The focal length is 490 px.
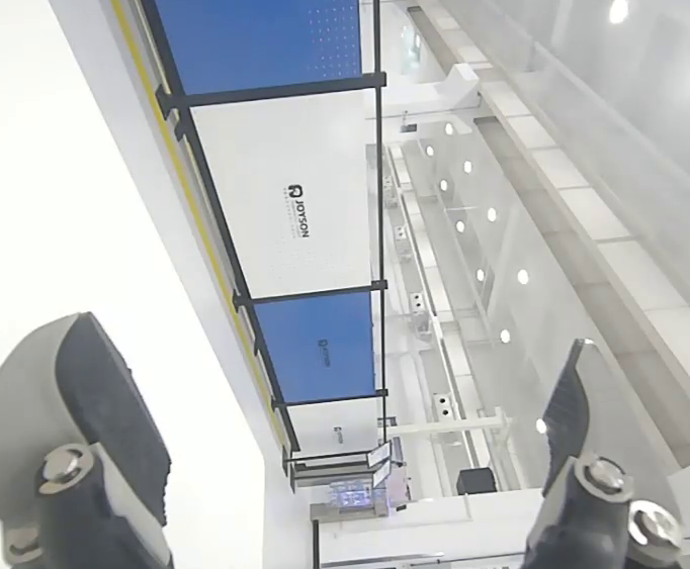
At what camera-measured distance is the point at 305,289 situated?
115.81 inches

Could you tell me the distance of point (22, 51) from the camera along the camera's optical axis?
0.339 metres

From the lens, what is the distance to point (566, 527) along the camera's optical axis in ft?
0.232

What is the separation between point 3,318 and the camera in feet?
0.924

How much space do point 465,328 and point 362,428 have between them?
2.585m

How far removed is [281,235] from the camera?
8.792 feet

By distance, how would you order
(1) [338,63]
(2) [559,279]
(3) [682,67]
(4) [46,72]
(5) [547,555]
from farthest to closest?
(2) [559,279] > (3) [682,67] > (1) [338,63] > (4) [46,72] > (5) [547,555]

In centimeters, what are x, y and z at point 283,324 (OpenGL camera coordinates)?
(-42.3, -29.1, -311.1)

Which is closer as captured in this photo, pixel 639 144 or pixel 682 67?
pixel 682 67

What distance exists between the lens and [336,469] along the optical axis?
400.7 centimetres

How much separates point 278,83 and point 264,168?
0.414 meters

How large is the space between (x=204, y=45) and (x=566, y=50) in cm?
422.5

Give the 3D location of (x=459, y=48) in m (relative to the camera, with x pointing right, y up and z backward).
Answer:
(1.525, 3.118, -6.273)

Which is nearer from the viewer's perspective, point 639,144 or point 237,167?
point 237,167

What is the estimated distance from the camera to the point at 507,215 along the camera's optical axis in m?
5.692

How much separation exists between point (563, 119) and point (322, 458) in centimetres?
438.8

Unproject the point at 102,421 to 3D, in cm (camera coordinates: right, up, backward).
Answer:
(-4.9, -2.8, -8.9)

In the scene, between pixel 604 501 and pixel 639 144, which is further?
pixel 639 144

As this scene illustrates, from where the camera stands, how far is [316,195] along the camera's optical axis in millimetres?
2540

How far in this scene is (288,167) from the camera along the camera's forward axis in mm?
2426

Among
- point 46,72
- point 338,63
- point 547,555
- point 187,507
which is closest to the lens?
point 547,555

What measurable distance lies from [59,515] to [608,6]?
5.378 metres

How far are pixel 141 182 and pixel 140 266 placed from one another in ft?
5.168
